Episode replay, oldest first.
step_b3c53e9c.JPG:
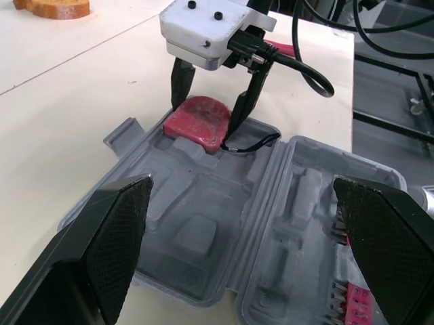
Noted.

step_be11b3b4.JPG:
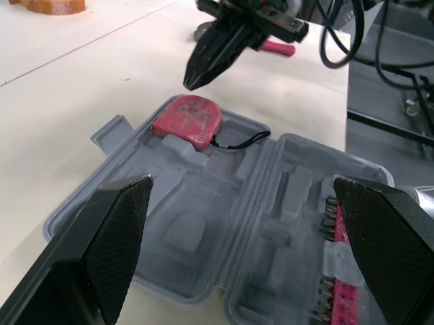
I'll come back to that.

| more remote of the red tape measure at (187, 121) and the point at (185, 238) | The red tape measure at (187, 121) |
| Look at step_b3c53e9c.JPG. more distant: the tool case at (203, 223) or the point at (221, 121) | The point at (221, 121) |
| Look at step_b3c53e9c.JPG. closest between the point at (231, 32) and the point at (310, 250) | The point at (231, 32) |
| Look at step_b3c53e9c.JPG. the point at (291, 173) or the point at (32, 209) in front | The point at (32, 209) |
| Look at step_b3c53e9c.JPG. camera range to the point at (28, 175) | 8.9 in |
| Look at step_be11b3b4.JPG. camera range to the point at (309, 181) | 9.9 in |
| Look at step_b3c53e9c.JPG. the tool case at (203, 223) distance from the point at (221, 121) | 4.4 in |
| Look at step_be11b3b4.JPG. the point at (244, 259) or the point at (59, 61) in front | The point at (244, 259) |
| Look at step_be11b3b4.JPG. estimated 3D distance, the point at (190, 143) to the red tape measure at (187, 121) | 1.1 in |
